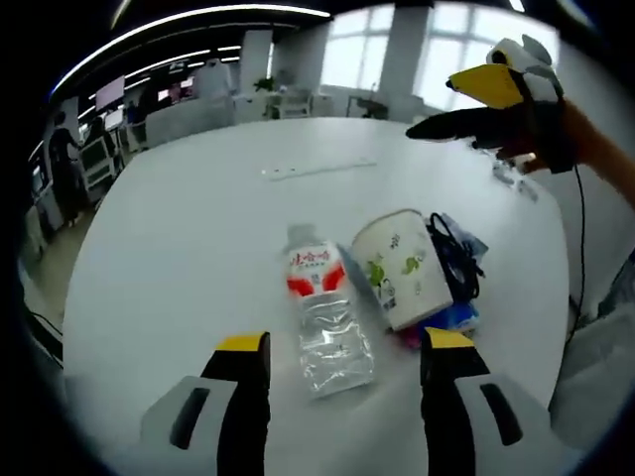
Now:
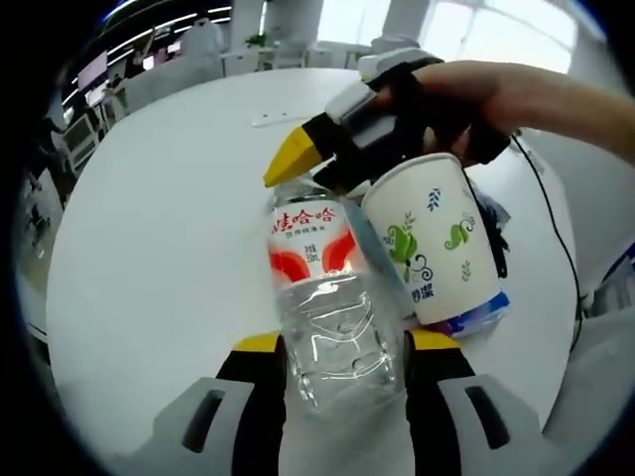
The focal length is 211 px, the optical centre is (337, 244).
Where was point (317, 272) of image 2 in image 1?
[318, 291]
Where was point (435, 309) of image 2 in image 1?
[398, 315]
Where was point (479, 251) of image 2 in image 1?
[429, 274]
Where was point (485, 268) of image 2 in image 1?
[435, 286]
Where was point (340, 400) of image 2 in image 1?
[332, 380]
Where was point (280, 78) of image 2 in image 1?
[287, 130]
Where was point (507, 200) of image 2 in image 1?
[487, 233]
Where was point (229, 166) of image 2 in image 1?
[248, 213]
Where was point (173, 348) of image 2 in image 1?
[201, 350]
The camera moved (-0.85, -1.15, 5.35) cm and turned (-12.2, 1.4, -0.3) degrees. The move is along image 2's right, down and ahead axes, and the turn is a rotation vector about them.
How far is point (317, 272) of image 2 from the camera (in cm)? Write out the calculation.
In image 1: (318, 291)
Lens distortion: small
Corrected for the turn = (318, 291) rotated by (12.2, -1.4, 0.3) degrees = (313, 245)
Parallax in y = 245 - 272 = -27 px
Pixels from centre = 245 - 244 = 1 px
Depth = (focal length × move down - pixels from centre × move ahead) / parallax = (211 × (-1.15) - 1 × 5.35) / (-27) = (-242.65 - 5.35) / (-27) = -248 / (-27) = 9.2 cm
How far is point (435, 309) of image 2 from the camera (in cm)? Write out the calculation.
In image 1: (398, 315)
Lens distortion: too large to triangulate
Estimated depth ≈ 9.1 cm
